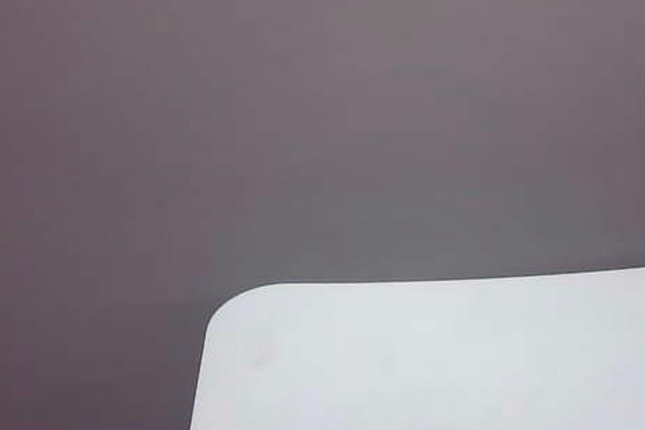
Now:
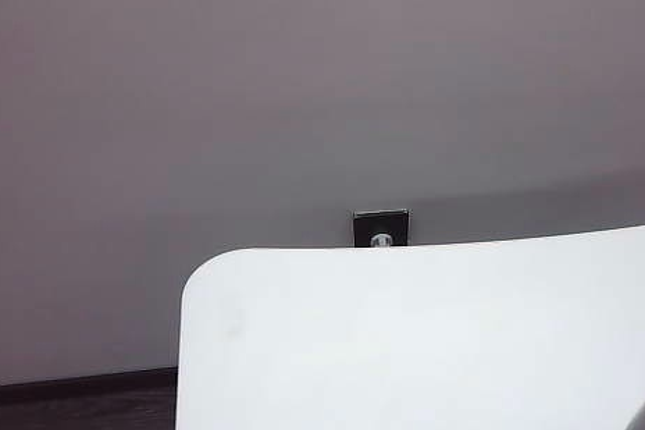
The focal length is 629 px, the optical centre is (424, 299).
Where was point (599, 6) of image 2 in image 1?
[642, 70]
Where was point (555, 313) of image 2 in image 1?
[629, 344]
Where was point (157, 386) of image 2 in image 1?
out of view
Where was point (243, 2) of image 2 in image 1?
[288, 72]
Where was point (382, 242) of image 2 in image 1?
hidden
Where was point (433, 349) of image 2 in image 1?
[487, 381]
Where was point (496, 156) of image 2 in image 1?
[542, 230]
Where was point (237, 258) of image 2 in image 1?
[266, 292]
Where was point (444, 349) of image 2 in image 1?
[500, 381]
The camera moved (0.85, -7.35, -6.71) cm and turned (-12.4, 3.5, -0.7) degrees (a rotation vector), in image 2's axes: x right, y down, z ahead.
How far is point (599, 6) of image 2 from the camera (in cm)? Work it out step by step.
Match in image 1: (642, 70)
Lens distortion: small
Corrected for the turn = (642, 70) rotated by (12.4, -3.5, 0.7) degrees = (625, -90)
Parallax in y = -90 - 6 = -96 px
Pixels from centre = -90 - 299 = -389 px
Depth = (focal length × move down - pixels from centre × move ahead) / parallax = (629 × (-7.35) - (-389) × (-6.71)) / (-96) = (-4623.15 - 2610.19) / (-96) = -7233.34 / (-96) = 75.3 cm
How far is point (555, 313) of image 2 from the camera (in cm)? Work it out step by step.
Match in image 1: (629, 344)
Lens distortion: small
Corrected for the turn = (629, 344) rotated by (12.4, -3.5, 0.7) degrees = (589, 210)
Parallax in y = 210 - 313 = -103 px
Pixels from centre = 210 - 299 = -89 px
Depth = (focal length × move down - pixels from centre × move ahead) / parallax = (629 × (-7.35) - (-89) × (-6.71)) / (-103) = (-4623.15 - 597.19) / (-103) = -5220.34 / (-103) = 50.7 cm
